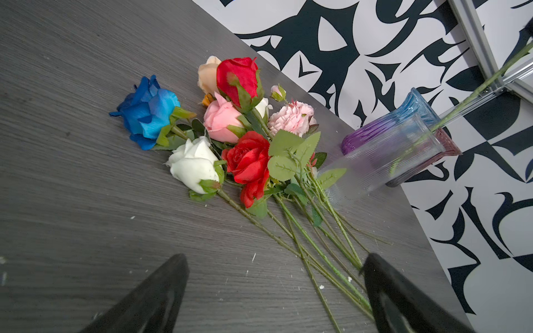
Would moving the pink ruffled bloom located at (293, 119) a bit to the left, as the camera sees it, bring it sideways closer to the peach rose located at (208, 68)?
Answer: yes
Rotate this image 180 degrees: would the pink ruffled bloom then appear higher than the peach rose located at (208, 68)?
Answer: yes
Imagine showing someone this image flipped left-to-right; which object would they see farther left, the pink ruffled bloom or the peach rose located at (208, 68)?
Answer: the pink ruffled bloom
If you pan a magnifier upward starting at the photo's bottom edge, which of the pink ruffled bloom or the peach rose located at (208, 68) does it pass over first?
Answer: the pink ruffled bloom
